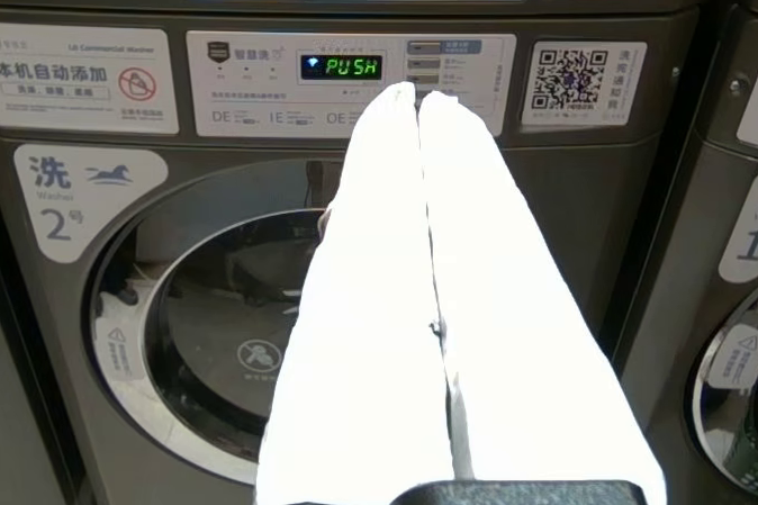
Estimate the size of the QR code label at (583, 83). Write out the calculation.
True span ≈ 10.0 cm
Edges: (528, 82), (635, 85)
Span in pixels = sqrt((635 - 528)^2 + (85 - 82)^2) = 107 px
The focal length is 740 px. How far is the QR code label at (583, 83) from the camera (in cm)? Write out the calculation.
Distance from the camera = focal length * true span / span in pixels = 740 * 10.0 / 107 = 69.2 cm
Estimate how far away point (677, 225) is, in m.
0.78
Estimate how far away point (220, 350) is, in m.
0.88
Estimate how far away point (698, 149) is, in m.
0.73
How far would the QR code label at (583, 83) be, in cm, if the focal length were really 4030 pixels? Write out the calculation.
Distance from the camera = focal length * true span / span in pixels = 4030 * 10.0 / 107 = 376.6 cm
